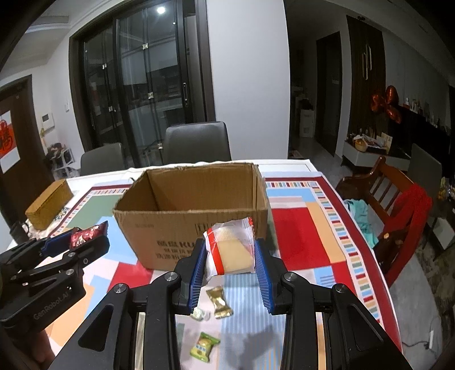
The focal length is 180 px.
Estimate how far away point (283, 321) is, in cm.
21.5
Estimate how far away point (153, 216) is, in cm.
21.9
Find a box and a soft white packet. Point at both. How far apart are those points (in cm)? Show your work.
Box: at (163, 220), depth: about 22.1 cm
Soft white packet: at (226, 238), depth: about 11.2 cm
Difference across the image: about 8.7 cm
Depth difference = 22.1 - 11.2 = 10.9 cm
Distance = sqrt(difference across the image^2 + depth difference^2) = sqrt(8.7^2 + 10.9^2) = 13.9 cm
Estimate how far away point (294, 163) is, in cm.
65.5
